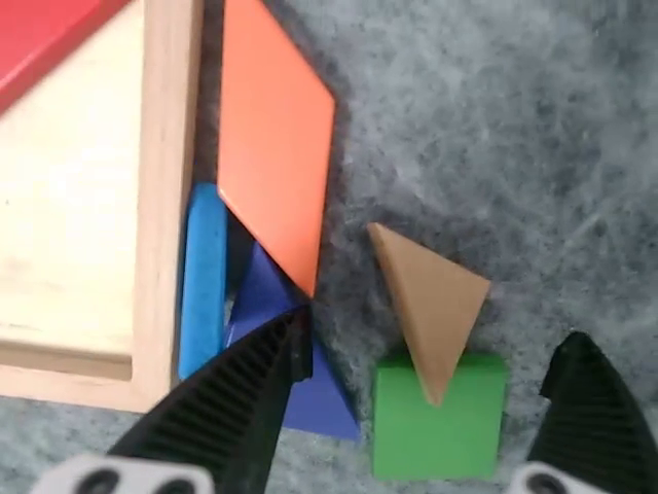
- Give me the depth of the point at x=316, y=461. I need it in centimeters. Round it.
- The range from the camera to the point at x=316, y=461 is 14cm.
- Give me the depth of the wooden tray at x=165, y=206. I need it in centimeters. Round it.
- The range from the camera to the wooden tray at x=165, y=206 is 11cm.
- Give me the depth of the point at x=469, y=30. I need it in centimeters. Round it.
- The range from the camera to the point at x=469, y=30 is 11cm.
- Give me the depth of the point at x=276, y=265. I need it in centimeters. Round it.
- The range from the camera to the point at x=276, y=265 is 12cm.
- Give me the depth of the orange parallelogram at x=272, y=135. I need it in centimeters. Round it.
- The range from the camera to the orange parallelogram at x=272, y=135 is 10cm.
